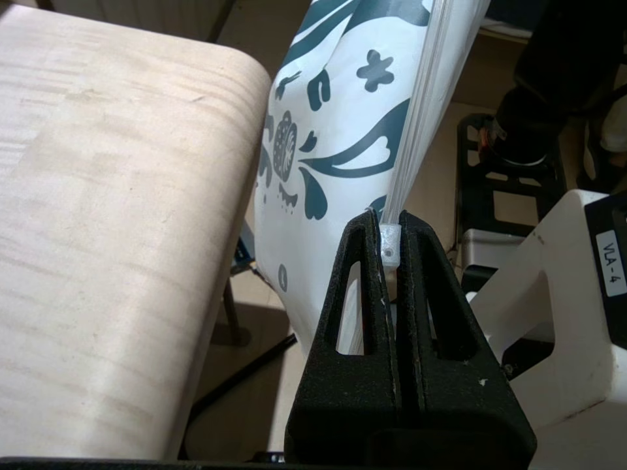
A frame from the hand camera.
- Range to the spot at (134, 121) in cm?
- 32.1 centimetres
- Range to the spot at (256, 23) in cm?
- 164.9 centimetres
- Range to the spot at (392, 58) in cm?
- 14.0 centimetres
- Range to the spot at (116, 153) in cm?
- 30.4 centimetres
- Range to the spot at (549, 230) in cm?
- 29.3 centimetres
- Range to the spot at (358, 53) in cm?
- 15.0 centimetres
